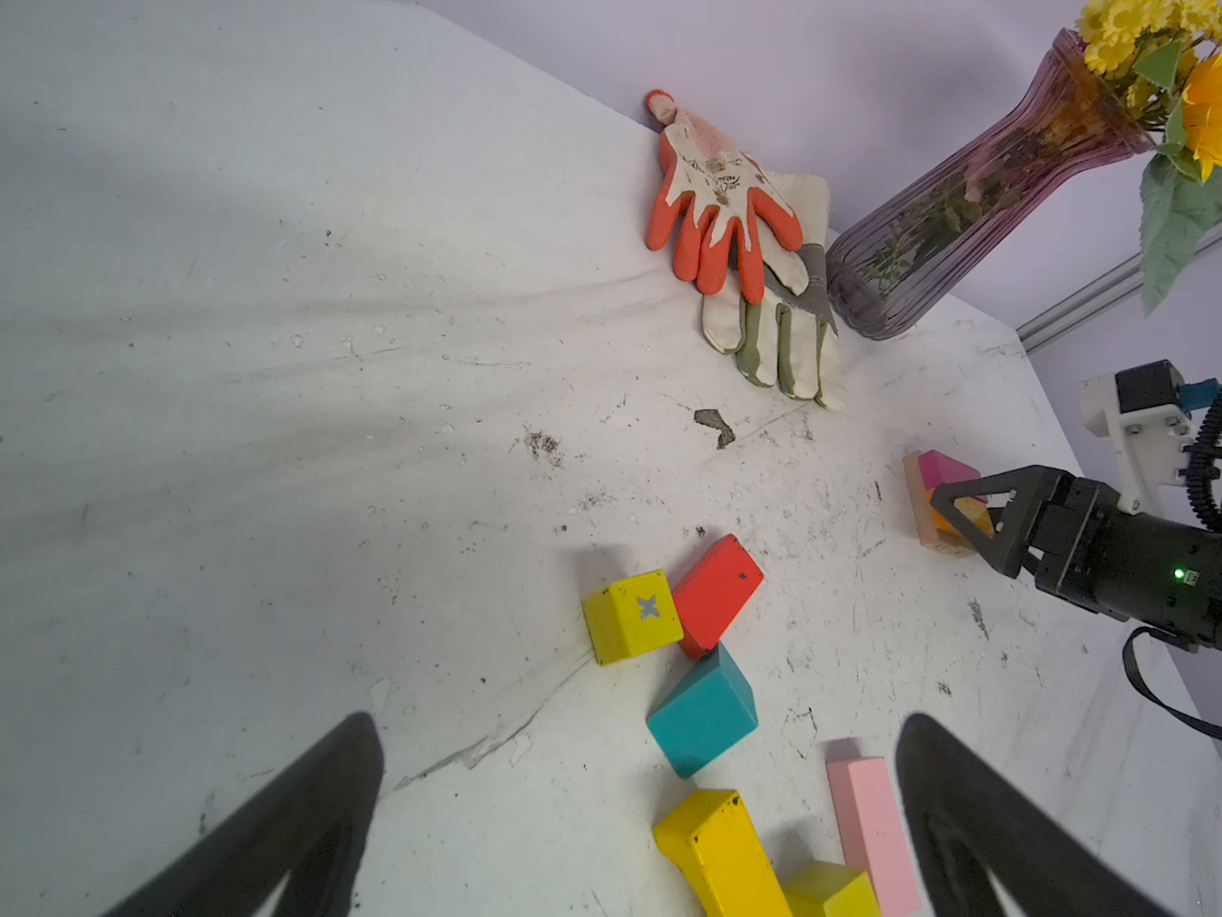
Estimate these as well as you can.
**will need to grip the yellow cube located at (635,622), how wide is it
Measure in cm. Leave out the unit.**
3.9

